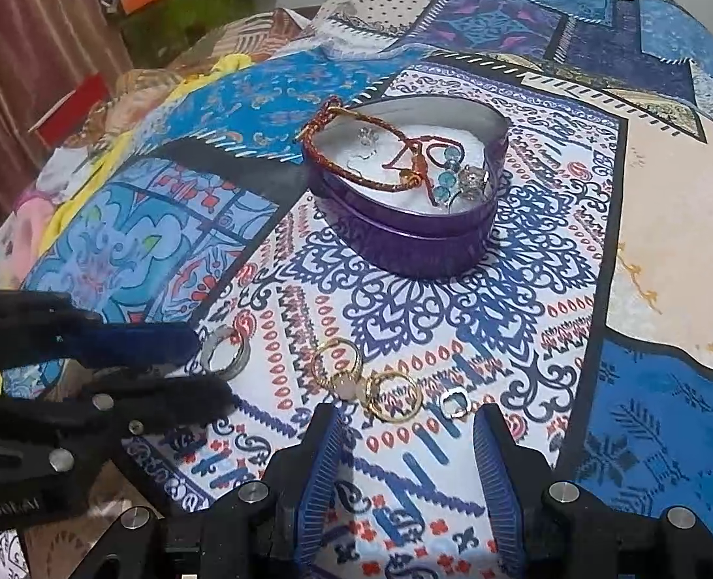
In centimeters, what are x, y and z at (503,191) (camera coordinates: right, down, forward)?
(7.5, -5.2, 19.5)

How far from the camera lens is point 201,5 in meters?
1.240

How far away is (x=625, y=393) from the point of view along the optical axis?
0.116m

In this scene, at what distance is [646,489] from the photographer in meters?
0.087

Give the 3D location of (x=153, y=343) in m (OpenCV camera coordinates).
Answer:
(-0.085, 0.021, 0.152)

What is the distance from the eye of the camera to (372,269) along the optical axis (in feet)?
0.564

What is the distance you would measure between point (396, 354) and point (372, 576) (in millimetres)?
78

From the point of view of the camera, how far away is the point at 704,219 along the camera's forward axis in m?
0.170

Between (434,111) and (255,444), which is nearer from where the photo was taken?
(255,444)

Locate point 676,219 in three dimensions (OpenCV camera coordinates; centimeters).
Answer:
(17.7, -4.4, 17.2)

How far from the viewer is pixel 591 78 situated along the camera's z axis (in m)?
0.265

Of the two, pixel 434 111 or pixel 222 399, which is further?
pixel 434 111

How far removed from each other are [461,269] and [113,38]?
2002mm

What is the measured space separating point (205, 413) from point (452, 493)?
8.8 centimetres

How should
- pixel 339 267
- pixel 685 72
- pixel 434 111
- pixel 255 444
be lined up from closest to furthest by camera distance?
1. pixel 255 444
2. pixel 339 267
3. pixel 434 111
4. pixel 685 72

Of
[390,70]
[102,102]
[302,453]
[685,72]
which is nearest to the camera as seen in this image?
[302,453]

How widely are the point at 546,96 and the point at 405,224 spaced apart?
198 millimetres

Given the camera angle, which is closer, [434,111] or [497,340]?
[497,340]

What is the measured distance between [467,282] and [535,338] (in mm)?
38

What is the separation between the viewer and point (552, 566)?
5.5 cm

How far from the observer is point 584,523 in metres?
0.058

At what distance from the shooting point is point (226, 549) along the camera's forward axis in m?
0.060

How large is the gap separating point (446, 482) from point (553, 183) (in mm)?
168
